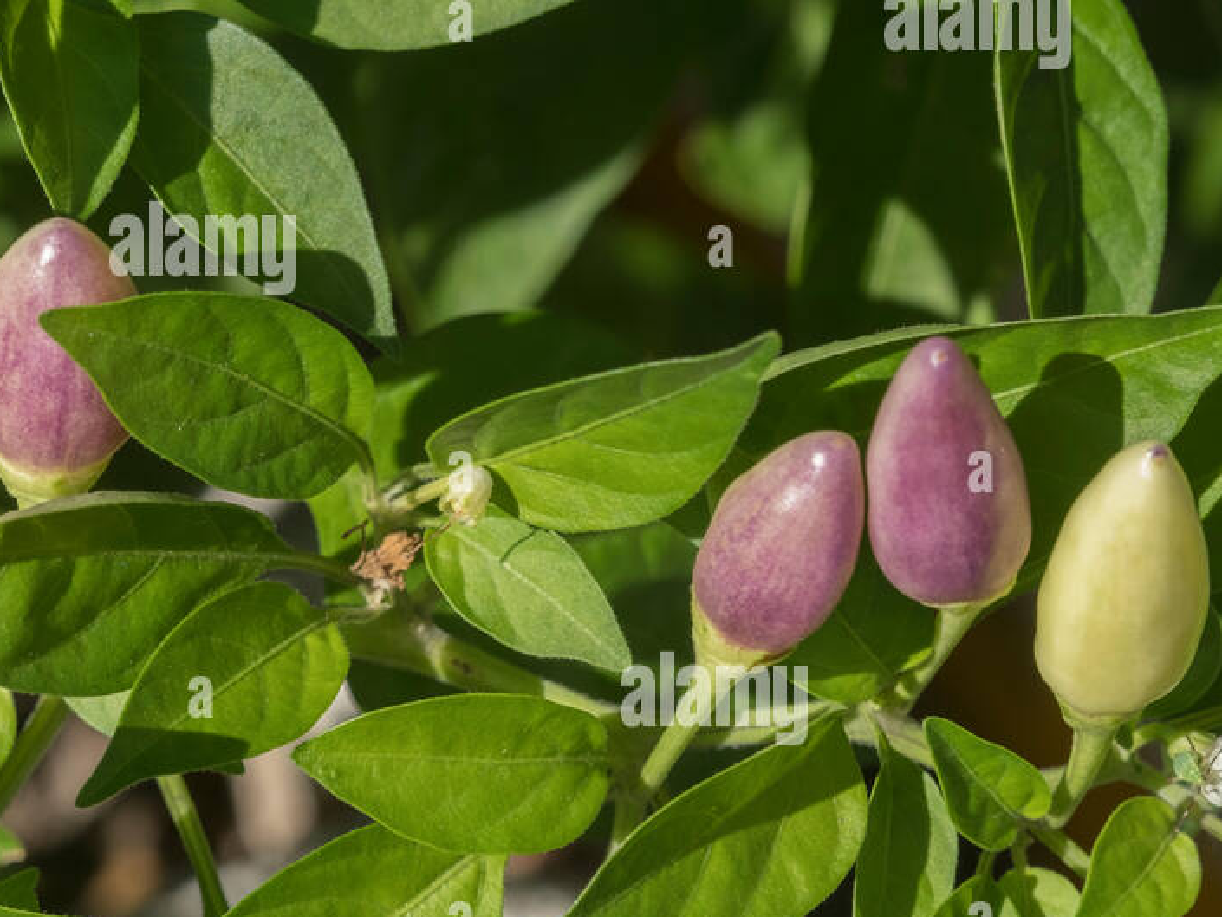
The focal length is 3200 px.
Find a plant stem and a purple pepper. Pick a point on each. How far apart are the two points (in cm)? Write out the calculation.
Plant stem: at (453, 661), depth ~ 30.0 cm
Purple pepper: at (37, 368), depth ~ 26.8 cm
Difference across the image ~ 4.7 cm
Depth difference = 30.0 - 26.8 = 3.2 cm
Distance = sqrt(difference across the image**2 + depth difference**2) = sqrt(4.7**2 + 3.2**2) = 5.7 cm
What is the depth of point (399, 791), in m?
0.28
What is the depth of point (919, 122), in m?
0.34
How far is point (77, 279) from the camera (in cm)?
26.5
